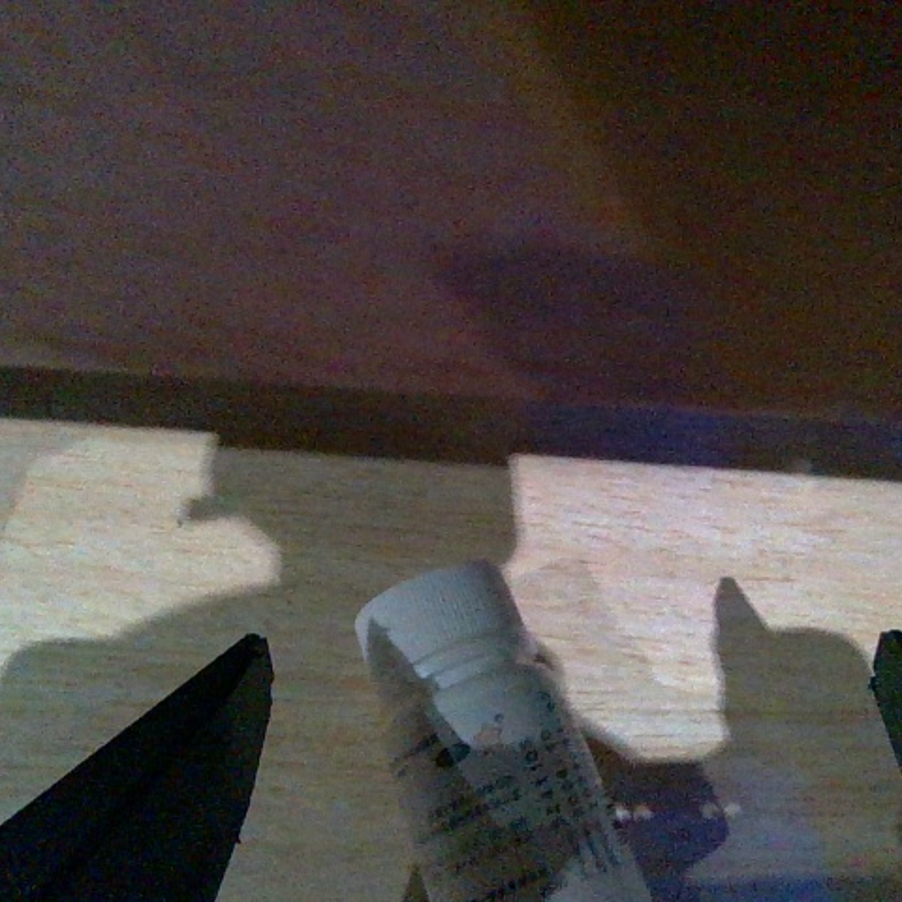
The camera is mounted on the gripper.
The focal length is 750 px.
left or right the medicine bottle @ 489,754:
Left.
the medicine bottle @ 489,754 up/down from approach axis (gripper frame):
Down by 0.7 inches.
